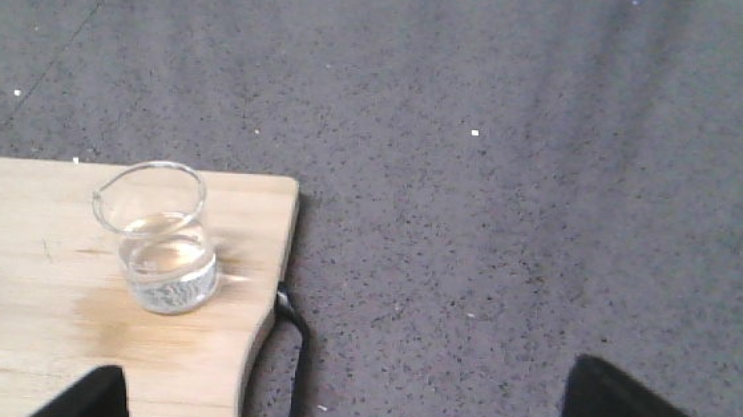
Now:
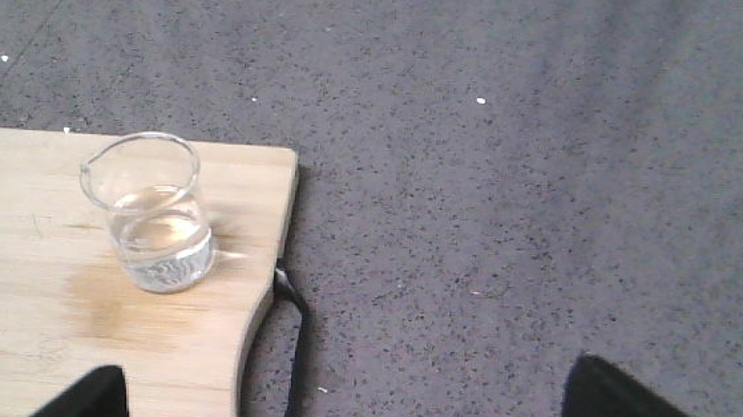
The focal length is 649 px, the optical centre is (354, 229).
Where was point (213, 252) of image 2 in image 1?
[217, 276]
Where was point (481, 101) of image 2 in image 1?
[475, 133]
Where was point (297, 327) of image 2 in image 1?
[297, 348]
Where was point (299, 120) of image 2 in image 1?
[300, 151]
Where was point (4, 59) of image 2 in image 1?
[17, 93]
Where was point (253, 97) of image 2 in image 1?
[255, 129]
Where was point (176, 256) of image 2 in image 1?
[181, 279]
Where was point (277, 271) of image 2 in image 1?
[278, 294]
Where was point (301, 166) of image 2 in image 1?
[301, 194]
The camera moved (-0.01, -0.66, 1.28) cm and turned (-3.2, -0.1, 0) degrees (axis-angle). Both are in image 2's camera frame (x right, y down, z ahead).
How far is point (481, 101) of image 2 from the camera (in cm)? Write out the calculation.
In image 1: (475, 133)
Lens distortion: small
Corrected for the turn = (475, 133) rotated by (3.2, 0.1, 0) degrees = (477, 96)
Shift in y = 96 − 101 = -5 px, too small to triangulate
Depth by eye ≈ 44.2 cm
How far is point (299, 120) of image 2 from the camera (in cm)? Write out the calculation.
In image 1: (300, 151)
Lens distortion: small
Corrected for the turn = (300, 151) rotated by (3.2, 0.1, 0) degrees = (301, 114)
Shift in y = 114 − 120 = -6 px, too small to triangulate
Depth by eye ≈ 42.7 cm
